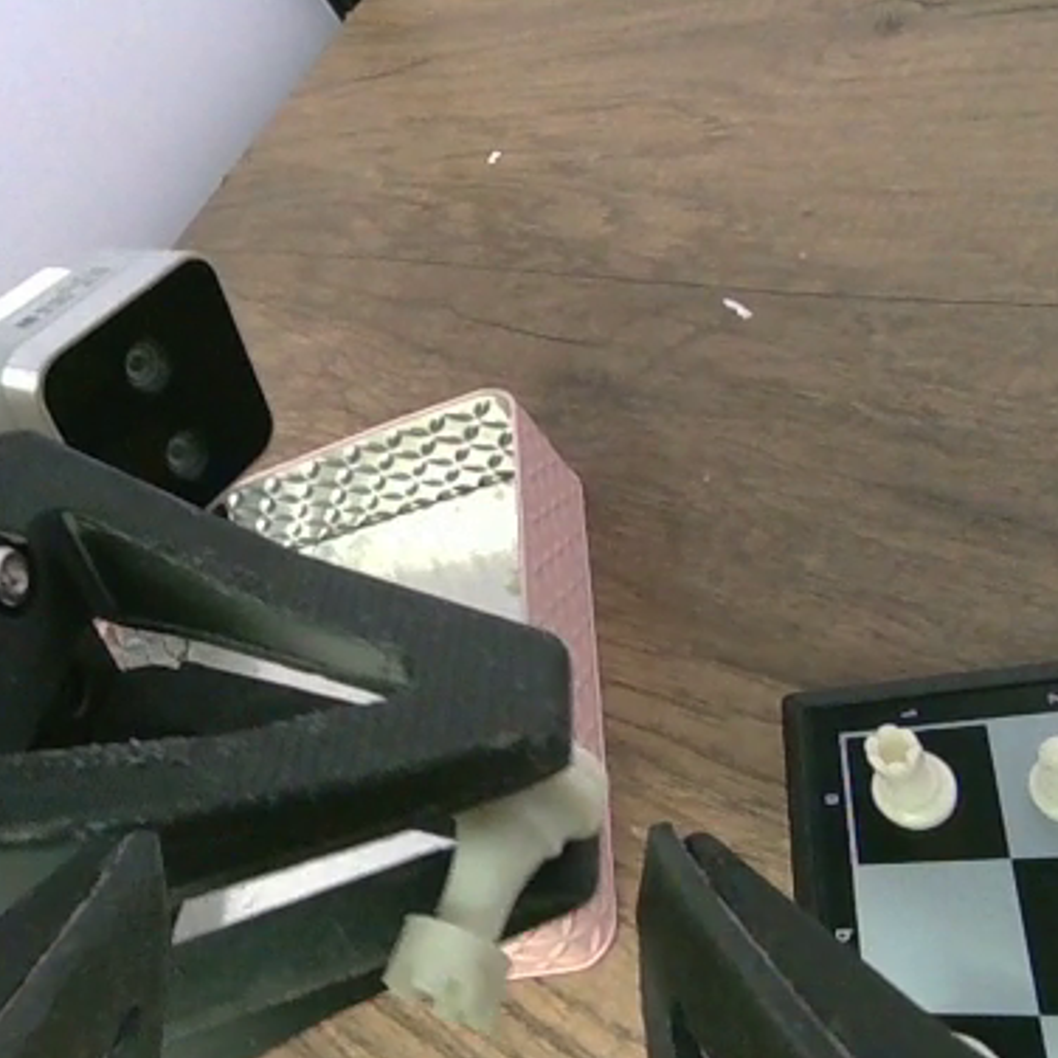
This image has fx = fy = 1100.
The camera is separated from the board by twenty-four centimetres.
Measured point to point, the white pawn at (x=910, y=786) and the board at (x=960, y=910) are three centimetres apart.
